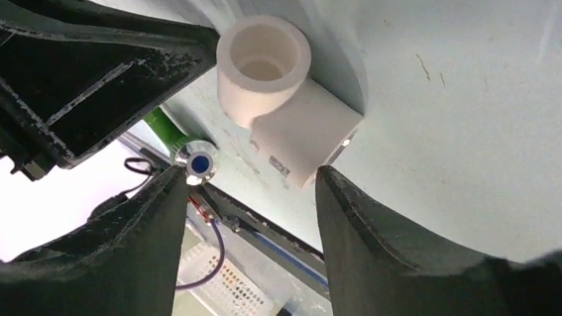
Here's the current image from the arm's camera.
lateral correction for the stubby white elbow pipe fitting at (x=302, y=123) - 19 mm right.
end effector to the stubby white elbow pipe fitting at (x=302, y=123) axial - 19 mm.
